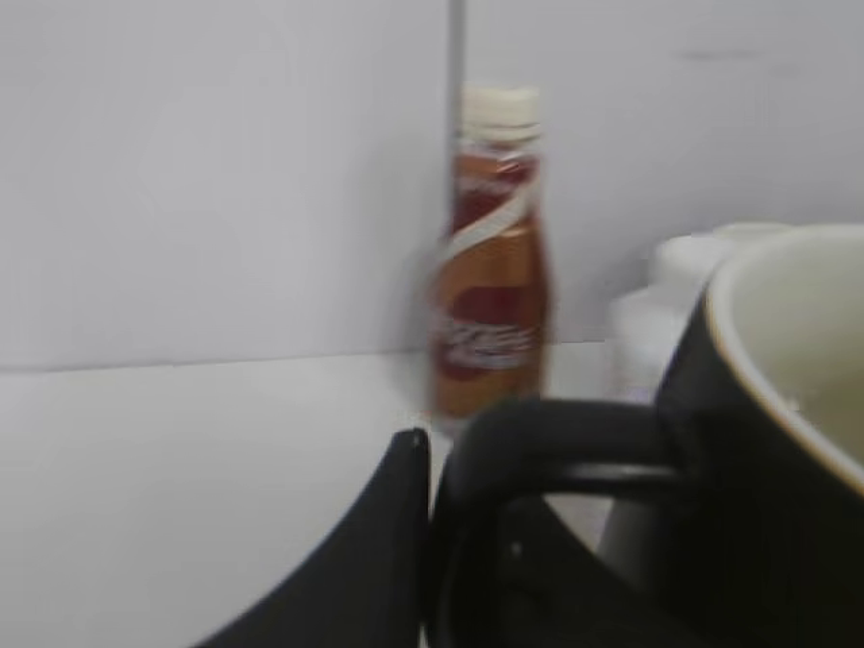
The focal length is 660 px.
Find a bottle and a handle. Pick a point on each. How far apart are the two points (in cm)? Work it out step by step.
Bottle: pixel (490, 293), depth ≈ 27.6 cm
Handle: pixel (523, 448), depth ≈ 8.0 cm
Difference in the image plane ≈ 2.5 cm
Depth difference = 27.6 - 8.0 = 19.6 cm
Distance = sqrt(difference in the image plane^2 + depth difference^2) = sqrt(2.5^2 + 19.6^2) = 19.8 cm
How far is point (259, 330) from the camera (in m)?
0.356
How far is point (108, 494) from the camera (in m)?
0.266
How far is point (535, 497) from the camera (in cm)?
9.2
